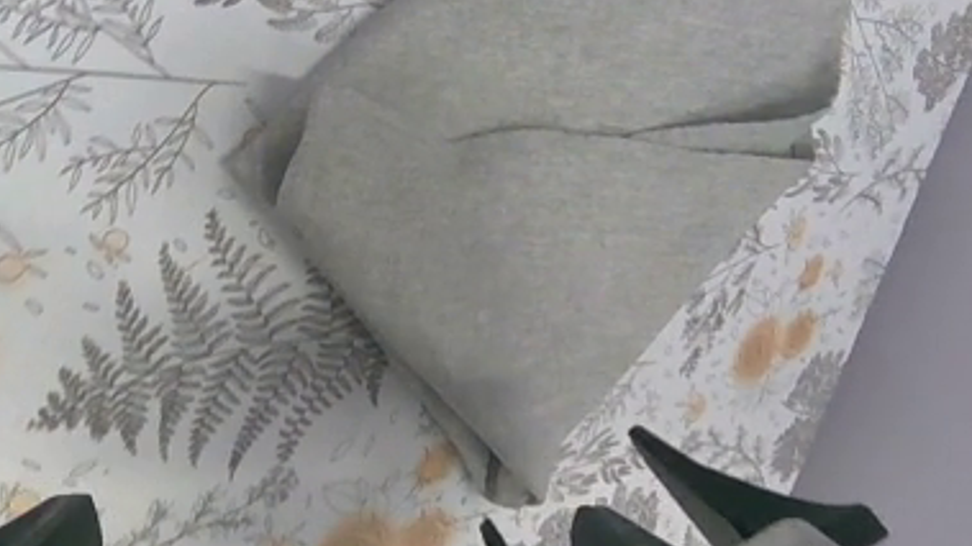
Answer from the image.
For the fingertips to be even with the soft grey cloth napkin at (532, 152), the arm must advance 233 millimetres.
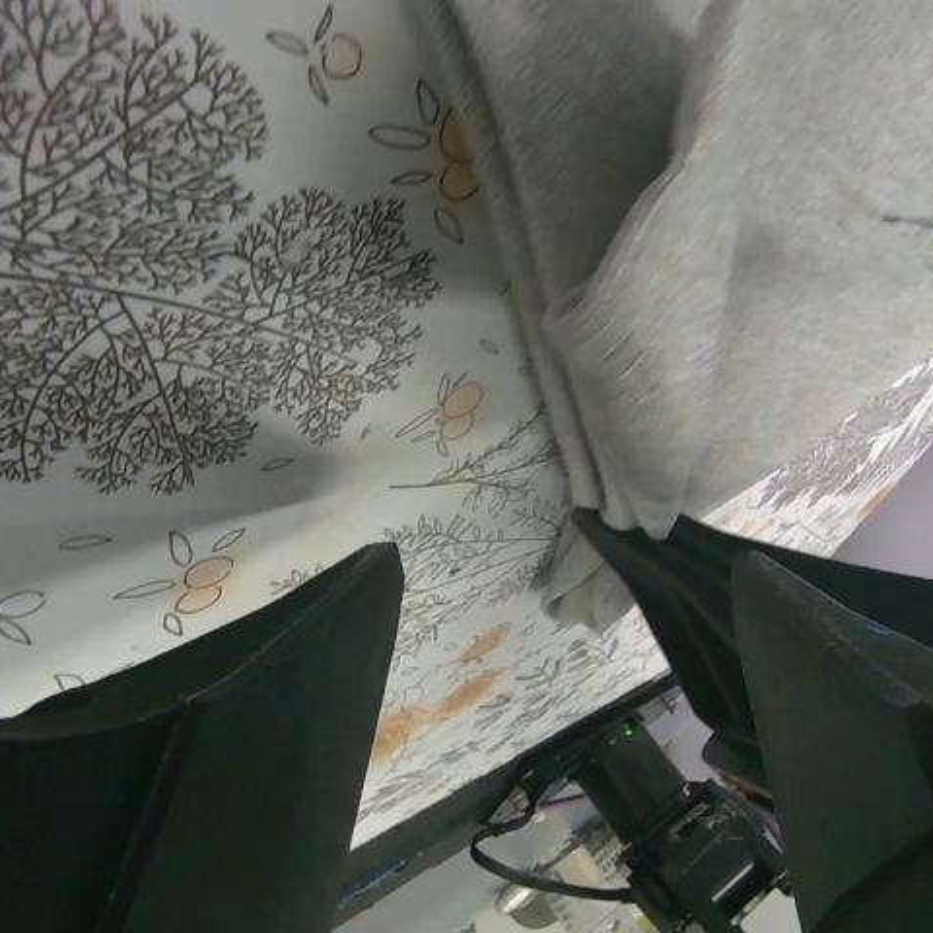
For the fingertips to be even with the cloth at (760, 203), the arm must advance 78 millimetres.
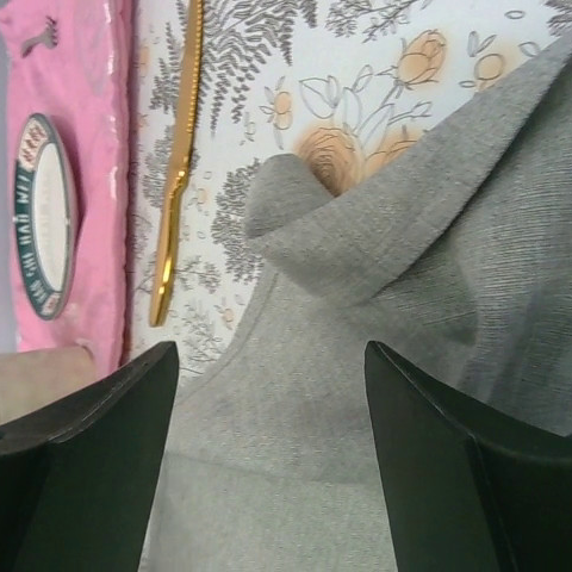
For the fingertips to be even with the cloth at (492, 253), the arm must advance 11 millimetres.
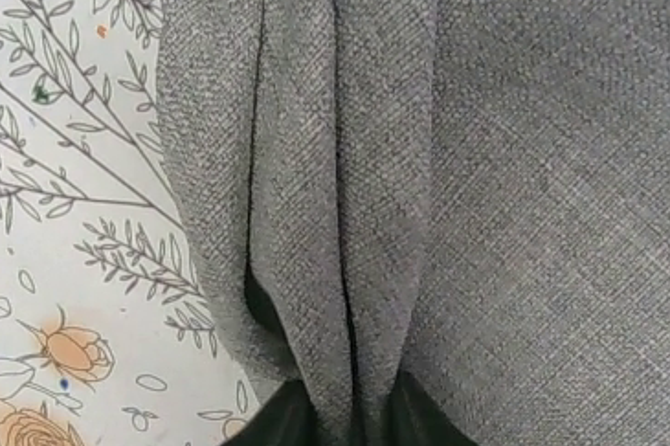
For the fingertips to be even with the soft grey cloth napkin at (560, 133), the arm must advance 21 millimetres.
